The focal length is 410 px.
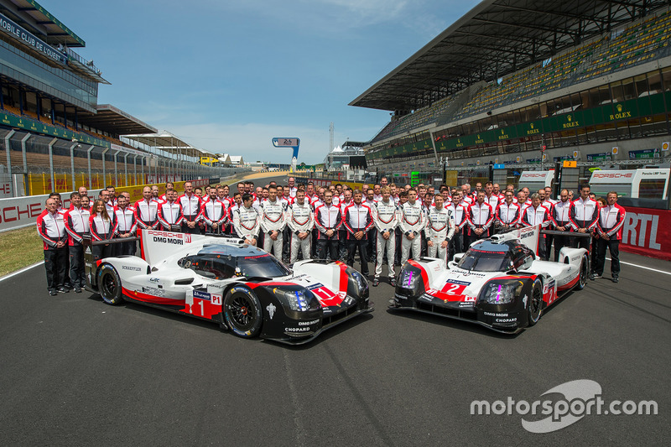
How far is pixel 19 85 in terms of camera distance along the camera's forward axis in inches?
1336

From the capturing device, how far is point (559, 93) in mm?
27062

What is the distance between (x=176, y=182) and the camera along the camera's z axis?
3347 cm

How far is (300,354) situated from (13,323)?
4.13 m

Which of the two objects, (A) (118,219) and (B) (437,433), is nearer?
(B) (437,433)

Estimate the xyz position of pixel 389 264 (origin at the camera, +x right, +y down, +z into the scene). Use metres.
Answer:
(1.10, 0.83, 8.30)

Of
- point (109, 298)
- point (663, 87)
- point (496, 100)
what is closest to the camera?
point (109, 298)

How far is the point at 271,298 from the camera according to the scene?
4934 millimetres

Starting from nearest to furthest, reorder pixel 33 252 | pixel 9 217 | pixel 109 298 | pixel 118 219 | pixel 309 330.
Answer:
pixel 309 330, pixel 109 298, pixel 118 219, pixel 33 252, pixel 9 217

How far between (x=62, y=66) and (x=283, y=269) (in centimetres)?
4604

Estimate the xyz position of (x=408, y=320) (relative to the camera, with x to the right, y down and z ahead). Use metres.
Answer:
(1.04, 1.39, 5.85)

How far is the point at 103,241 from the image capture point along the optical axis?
23.9 feet

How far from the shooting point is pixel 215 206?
31.8ft

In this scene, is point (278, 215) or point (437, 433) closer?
point (437, 433)

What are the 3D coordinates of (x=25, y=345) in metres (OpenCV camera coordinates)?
(-3.68, 1.45, 4.86)

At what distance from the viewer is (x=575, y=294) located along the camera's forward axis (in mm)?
7344

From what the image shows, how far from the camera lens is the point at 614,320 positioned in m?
5.88

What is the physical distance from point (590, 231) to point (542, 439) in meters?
6.82

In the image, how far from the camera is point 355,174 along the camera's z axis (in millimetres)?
38625

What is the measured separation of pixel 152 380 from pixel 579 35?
38857 mm

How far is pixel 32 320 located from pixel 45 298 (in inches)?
52.2

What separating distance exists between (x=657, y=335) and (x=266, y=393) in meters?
5.04

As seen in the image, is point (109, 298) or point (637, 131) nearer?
point (109, 298)
